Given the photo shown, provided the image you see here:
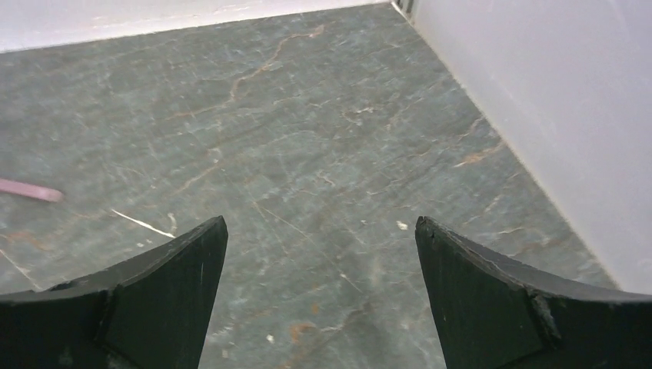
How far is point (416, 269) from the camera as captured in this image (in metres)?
0.27

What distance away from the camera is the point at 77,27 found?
454mm

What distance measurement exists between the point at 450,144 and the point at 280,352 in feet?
0.86

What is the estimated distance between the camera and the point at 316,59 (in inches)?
17.04

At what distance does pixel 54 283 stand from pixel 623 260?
48.2cm

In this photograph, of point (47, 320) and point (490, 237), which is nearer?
point (47, 320)

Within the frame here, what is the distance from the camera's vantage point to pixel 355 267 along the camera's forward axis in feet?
0.90

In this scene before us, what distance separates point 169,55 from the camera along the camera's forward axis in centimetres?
43.4

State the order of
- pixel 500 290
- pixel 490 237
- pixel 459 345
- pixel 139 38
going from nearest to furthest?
pixel 500 290 < pixel 459 345 < pixel 490 237 < pixel 139 38

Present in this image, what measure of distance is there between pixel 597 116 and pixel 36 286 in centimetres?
48.9

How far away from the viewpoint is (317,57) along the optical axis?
436 millimetres

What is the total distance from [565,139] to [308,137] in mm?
256

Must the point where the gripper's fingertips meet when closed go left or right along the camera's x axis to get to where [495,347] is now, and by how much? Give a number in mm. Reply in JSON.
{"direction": "right", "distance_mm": 43}

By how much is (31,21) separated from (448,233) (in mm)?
584

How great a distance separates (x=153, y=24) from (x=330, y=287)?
450mm

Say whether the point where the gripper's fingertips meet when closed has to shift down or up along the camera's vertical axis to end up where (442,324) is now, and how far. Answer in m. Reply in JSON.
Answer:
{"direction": "down", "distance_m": 0.032}

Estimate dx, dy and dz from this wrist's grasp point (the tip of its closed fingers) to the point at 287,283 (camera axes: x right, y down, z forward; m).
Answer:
(-0.027, 0.061, 0.115)

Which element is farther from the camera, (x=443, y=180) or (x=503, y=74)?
(x=503, y=74)

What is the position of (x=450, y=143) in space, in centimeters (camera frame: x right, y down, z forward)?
(13.5, -4.5, 35.4)

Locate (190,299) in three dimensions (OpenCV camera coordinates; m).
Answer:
(-0.044, 0.037, 0.108)

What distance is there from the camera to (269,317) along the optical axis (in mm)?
250

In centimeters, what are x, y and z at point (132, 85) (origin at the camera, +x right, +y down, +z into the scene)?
(-23.2, -12.1, 39.9)

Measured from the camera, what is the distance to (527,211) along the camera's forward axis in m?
0.31

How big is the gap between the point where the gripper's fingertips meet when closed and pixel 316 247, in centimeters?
13.9

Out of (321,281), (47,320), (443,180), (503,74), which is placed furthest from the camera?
(503,74)

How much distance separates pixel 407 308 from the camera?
0.838 ft

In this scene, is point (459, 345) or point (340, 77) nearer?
point (459, 345)
